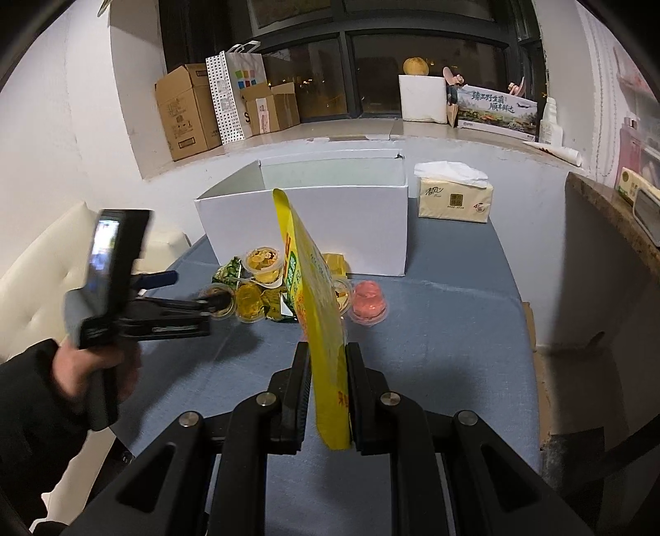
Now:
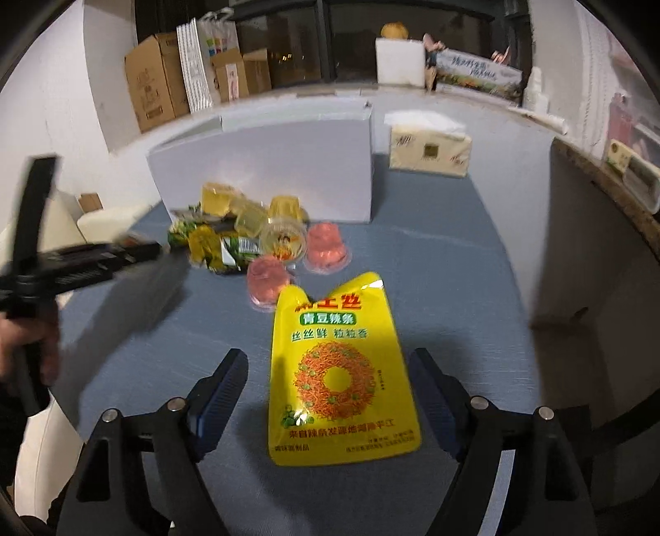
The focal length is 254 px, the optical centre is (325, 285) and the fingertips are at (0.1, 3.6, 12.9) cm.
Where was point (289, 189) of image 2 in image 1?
[333, 245]
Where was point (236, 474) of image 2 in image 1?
[297, 487]
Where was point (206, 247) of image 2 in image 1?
[264, 298]
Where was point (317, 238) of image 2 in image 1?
[361, 295]
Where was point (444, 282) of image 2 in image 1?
[466, 332]
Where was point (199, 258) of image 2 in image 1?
[254, 305]
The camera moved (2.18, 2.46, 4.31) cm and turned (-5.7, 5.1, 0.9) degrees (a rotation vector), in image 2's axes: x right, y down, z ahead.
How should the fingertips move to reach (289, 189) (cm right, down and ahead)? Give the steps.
Match in image 1: (333, 245)
Lens distortion: too large to triangulate
Depth by eye ≈ 25.8 cm
Right of the camera ≈ -3.9 cm
Down from the camera ≈ -10.3 cm
Offset = (right, down, depth) - fingertips = (-3.9, -10.3, 25.8) - (0.1, 3.6, 12.9) = (-4.0, -13.9, 12.9) cm
Between the fingers? no
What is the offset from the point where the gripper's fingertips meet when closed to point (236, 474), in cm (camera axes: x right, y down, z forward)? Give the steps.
Match in image 1: (297, 487)
Lens distortion: too large to triangulate
Depth by eye ≈ 11.7 cm
Right of the camera ≈ -5.5 cm
Down from the camera ≈ 11.7 cm
Offset = (right, down, depth) - fingertips = (-5.5, 11.7, 11.7) - (0.1, 3.6, 12.9) = (-5.6, 8.1, -1.2) cm
Between the fingers? no
